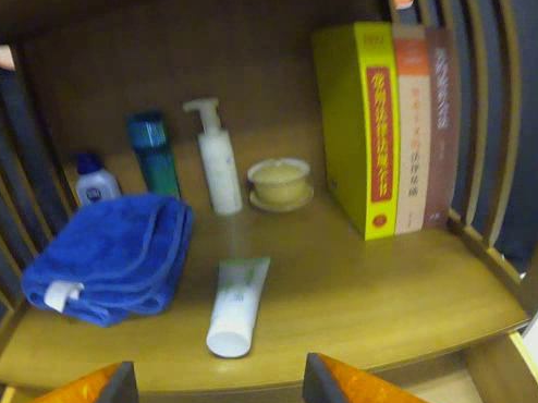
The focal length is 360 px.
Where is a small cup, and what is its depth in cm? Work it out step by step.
Location: (279, 174)
Edge pixels: (251, 182), (308, 182)
Size in the image = 308 - 251 = 57 px
Physical size ≈ 8.1 cm
Depth = focal length * physical size / size in the image = 360 * 8.1 / 57 = 51.2 cm
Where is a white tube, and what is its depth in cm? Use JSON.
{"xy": [240, 270], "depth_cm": 40.5}
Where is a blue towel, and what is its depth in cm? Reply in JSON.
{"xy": [119, 245], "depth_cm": 36.9}
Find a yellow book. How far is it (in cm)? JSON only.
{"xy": [356, 74], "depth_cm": 31.9}
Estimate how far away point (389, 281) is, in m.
0.354
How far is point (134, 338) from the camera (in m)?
0.348
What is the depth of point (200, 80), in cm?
46.3
